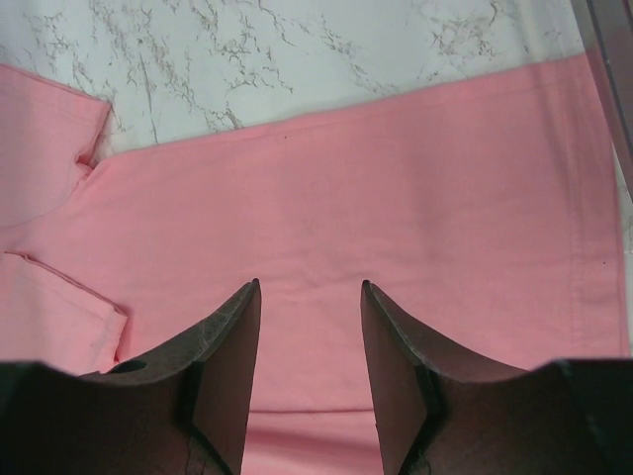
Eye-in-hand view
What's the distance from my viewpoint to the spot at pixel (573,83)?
0.222m.
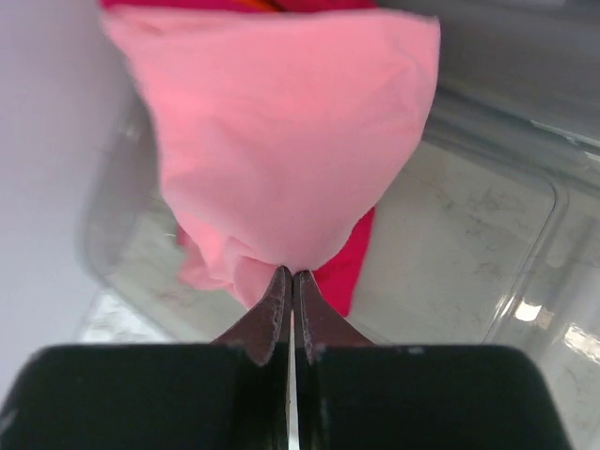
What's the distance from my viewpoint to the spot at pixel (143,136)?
0.362m.
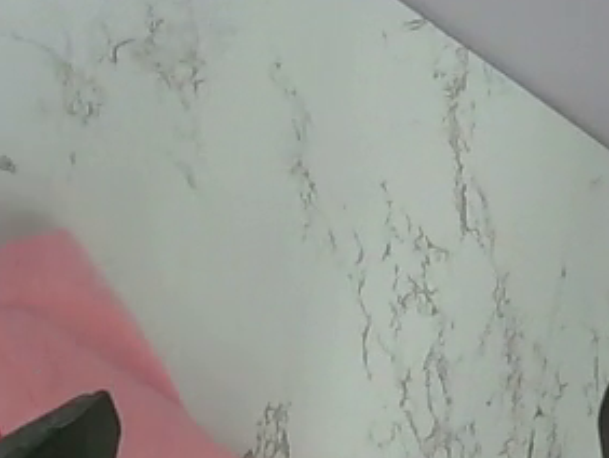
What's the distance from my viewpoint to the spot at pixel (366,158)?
0.419m.
